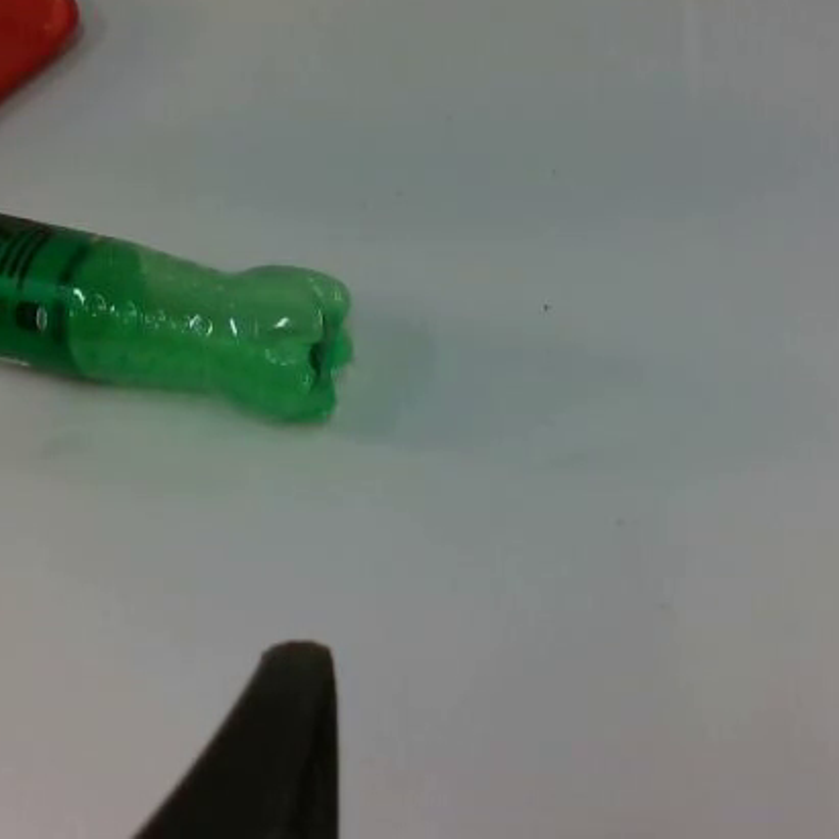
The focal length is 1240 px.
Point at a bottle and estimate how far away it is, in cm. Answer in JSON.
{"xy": [72, 303], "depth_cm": 46.7}
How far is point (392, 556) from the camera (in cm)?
45.0
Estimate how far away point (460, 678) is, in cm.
41.8
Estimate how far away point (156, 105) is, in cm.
63.1
